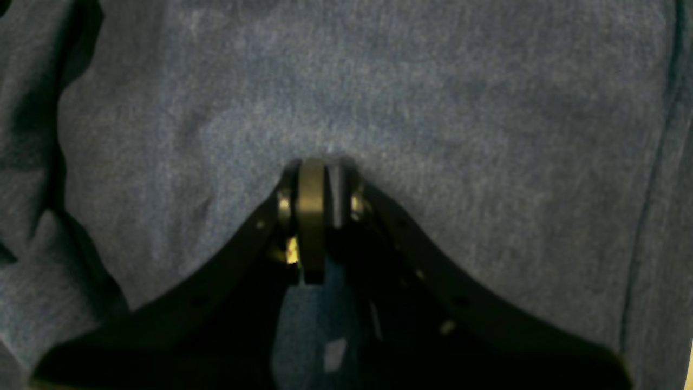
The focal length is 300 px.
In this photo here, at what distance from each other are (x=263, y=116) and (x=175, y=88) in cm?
5.0

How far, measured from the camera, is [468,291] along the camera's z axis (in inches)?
2.50

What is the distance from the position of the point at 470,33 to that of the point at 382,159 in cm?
6.8

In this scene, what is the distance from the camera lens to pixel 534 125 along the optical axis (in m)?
0.127

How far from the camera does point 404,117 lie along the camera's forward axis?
135 mm

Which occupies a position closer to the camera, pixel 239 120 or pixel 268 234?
pixel 268 234

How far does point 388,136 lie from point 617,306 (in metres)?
0.120

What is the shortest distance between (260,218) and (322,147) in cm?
6.2

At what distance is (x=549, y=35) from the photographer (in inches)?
4.95

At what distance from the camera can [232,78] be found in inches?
5.74

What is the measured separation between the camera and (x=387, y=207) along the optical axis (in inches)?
3.67

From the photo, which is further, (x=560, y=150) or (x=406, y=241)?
(x=560, y=150)

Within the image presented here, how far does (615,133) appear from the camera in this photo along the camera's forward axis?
0.397 ft

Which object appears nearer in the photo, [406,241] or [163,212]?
[406,241]

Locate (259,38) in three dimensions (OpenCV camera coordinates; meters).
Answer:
(-0.042, -0.076, 0.144)

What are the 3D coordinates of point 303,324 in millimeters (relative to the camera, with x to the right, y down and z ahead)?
(-17, 51, 117)

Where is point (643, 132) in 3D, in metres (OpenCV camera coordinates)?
(0.121, -0.026, 0.119)

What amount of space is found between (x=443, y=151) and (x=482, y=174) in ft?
0.064

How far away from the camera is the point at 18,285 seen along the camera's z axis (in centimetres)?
12.2

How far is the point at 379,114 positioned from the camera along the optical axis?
0.450 ft

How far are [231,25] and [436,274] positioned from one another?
0.149 m
